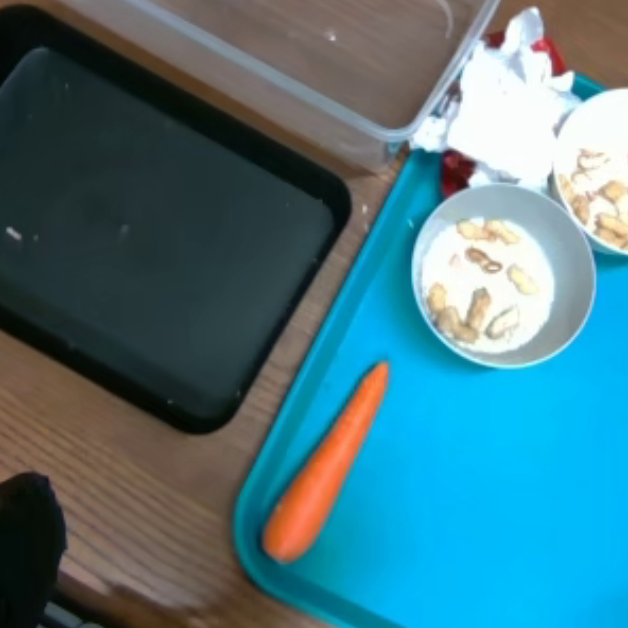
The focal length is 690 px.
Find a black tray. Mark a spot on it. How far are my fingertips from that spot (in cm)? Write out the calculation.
Where the fingertips would meet: at (383, 513), depth ≈ 9.5 cm
Black tray: at (71, 196), depth ≈ 46.5 cm
Ahead = object depth - fingertip depth = 46.5 - 9.5 = 37.0 cm
Right of the fingertips ≈ -21.5 cm
Down from the fingertips ≈ -8.3 cm
Distance = √(ahead² + right² + down²) = √(37.0² + (-21.5)² + (-8.3)²) = 43.6 cm
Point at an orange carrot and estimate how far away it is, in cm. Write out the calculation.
Position in the image: (300, 512)
Opposite edges: (275, 559), (387, 364)
Apparent span = √((387 - 275)² + (559 - 364)²) = 225 px
Real span ≈ 13.6 cm
Distance from the camera = focal length × real span / apparent span = 690 × 13.6 / 225 = 41.7 cm
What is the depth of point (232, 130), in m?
0.477
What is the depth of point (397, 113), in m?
0.504
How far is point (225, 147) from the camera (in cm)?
48.2
